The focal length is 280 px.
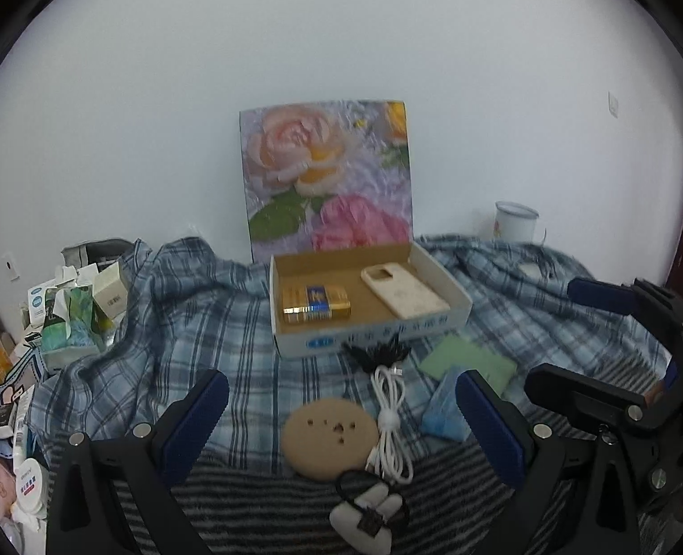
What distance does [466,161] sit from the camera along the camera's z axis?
0.53 m

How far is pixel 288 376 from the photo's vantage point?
0.26 meters

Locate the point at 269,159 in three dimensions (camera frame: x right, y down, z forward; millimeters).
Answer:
(-123, -204, 432)

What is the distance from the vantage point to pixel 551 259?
1.432 ft

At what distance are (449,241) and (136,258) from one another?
0.58m

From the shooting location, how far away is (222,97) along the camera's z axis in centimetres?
38.5

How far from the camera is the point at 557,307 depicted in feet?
1.06

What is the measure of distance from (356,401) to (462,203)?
20.32 inches

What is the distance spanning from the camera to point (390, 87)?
1.417 ft

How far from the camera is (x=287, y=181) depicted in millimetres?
447

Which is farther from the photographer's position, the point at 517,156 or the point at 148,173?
the point at 517,156

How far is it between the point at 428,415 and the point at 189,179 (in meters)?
0.53

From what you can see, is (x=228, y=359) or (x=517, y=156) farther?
(x=517, y=156)

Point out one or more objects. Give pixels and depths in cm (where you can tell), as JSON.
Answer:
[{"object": "green cloth", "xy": [470, 359], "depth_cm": 27.2}, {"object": "gold pack", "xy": [316, 303], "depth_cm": 34.6}, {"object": "blue tissue pack", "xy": [446, 413], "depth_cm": 19.4}, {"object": "coiled white cable", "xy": [390, 426]}, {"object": "cream phone case", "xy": [403, 290], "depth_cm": 38.7}, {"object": "black band", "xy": [370, 518]}]

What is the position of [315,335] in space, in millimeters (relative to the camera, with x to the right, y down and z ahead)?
(-27, 59, 277)

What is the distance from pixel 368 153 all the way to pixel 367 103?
100 mm

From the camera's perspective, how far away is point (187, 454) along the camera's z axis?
63mm

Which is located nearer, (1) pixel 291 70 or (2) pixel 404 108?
(1) pixel 291 70
